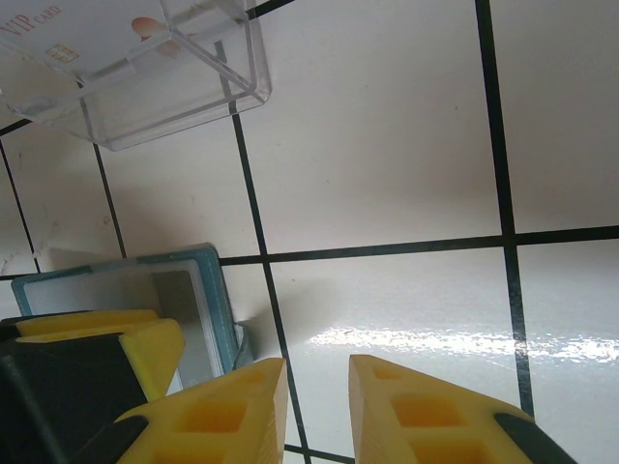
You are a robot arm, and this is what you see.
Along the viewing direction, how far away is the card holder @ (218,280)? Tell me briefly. 7.4 in or so.
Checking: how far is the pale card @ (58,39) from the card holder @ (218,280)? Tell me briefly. Around 4.8 in.
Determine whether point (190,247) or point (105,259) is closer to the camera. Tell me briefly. Point (190,247) sits closer.
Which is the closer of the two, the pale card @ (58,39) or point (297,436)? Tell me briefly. The pale card @ (58,39) is in front.
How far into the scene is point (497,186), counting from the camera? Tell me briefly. Its depth is about 4.9 in.
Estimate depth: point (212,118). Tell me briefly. 6.7 in or so.
